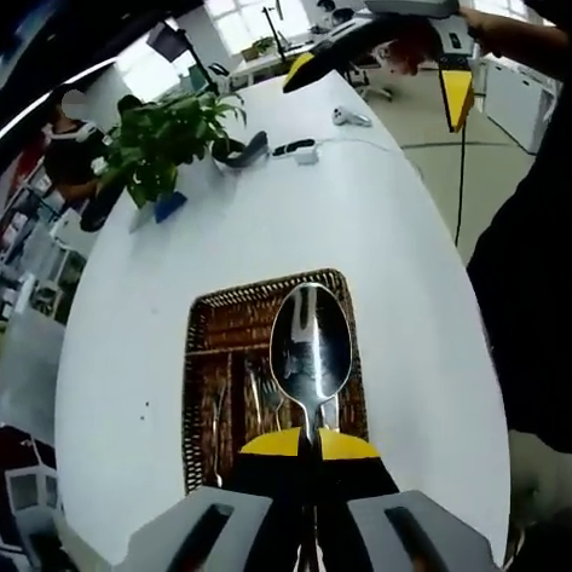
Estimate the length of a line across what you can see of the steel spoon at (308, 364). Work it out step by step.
Real size ≈ 4.1 cm
Edges: (270, 364), (352, 364)
Apparent size = 352 - 270 = 82 px
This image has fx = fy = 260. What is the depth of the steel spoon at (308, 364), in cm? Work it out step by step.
Depth = focal length × real size / apparent size = 260 × 4.1 / 82 = 13.0 cm
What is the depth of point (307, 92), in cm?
81.4
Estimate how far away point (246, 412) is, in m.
0.337
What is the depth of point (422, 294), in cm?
35.1
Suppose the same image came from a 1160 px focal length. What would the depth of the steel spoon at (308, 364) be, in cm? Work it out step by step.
Depth = focal length × real size / apparent size = 1160 × 4.1 / 82 = 58.0 cm
